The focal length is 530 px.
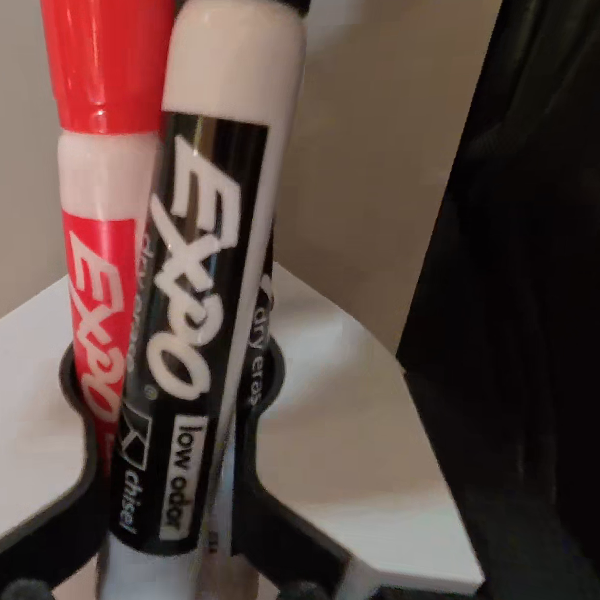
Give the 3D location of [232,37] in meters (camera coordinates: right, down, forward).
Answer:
(-0.008, -0.029, 0.059)

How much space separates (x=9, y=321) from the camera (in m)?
0.095

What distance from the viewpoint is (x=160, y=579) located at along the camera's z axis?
0.082 m

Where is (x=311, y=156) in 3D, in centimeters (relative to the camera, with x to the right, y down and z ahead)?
(0.1, -4.2, 16.2)

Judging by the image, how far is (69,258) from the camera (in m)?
0.077

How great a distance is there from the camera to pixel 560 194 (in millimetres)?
247

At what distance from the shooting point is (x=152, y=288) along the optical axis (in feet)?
0.223

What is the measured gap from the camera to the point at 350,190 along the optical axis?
0.547 ft

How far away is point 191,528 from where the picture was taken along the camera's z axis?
3.19 inches

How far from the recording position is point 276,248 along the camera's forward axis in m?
0.164

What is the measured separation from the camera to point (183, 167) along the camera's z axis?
0.206 feet

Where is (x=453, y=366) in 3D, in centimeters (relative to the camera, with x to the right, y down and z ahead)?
(6.4, 3.1, 26.1)
